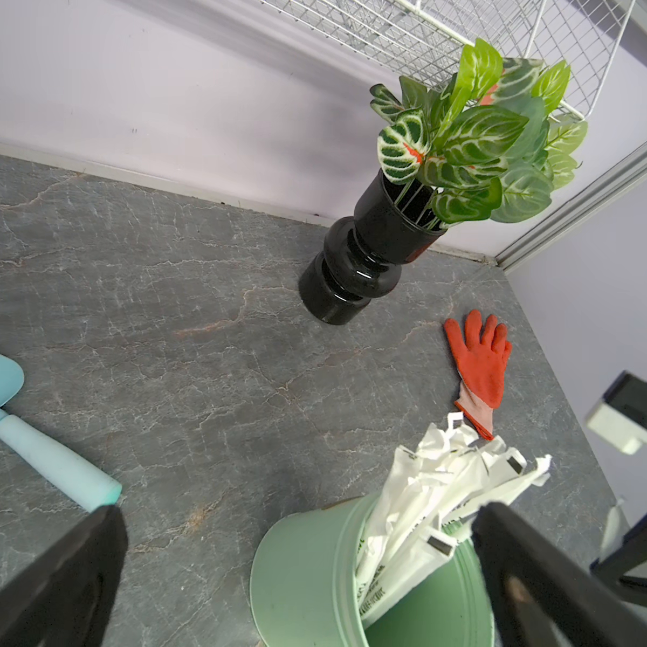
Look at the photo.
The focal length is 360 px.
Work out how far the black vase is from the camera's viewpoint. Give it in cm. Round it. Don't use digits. Thirty-seven centimetres.
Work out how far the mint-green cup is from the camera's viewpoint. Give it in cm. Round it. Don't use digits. Twenty-four centimetres.
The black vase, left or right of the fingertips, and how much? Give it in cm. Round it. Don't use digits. Eight centimetres to the right.
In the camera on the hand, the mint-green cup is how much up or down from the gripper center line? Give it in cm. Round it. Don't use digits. Sixteen centimetres down.
